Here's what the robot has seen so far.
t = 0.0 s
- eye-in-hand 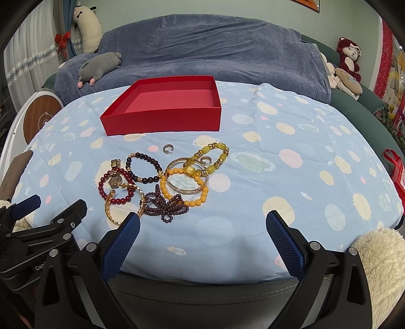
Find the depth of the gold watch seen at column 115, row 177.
approx. 0.21 m
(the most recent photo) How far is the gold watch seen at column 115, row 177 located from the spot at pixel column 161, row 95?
approx. 0.31 m
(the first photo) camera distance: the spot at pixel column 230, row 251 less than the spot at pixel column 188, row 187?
yes
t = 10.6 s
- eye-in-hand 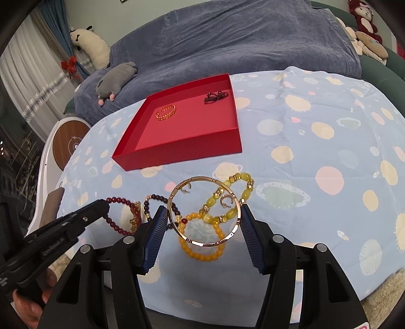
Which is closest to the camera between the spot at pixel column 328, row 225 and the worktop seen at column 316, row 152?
the spot at pixel column 328, row 225
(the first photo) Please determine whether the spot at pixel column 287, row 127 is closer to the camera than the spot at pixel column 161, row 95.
yes
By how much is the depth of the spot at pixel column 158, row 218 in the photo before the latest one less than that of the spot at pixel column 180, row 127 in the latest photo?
0.16 m
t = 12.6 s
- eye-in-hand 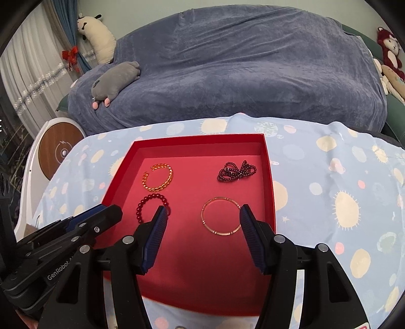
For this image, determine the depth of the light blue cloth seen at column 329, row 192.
approx. 0.18 m
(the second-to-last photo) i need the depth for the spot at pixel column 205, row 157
approx. 0.25 m
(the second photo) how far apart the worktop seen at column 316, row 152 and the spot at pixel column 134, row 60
approx. 1.64 m
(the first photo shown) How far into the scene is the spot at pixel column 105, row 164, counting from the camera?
approx. 0.23 m
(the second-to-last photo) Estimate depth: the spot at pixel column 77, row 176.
approx. 0.39 m
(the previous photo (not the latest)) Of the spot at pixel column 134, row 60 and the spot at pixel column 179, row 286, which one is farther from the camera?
the spot at pixel column 134, row 60
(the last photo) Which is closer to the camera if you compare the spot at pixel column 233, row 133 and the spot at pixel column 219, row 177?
the spot at pixel column 219, row 177
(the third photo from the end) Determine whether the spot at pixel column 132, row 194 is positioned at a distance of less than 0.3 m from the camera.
yes
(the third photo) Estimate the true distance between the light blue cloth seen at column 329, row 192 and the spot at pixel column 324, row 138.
approx. 0.14 m
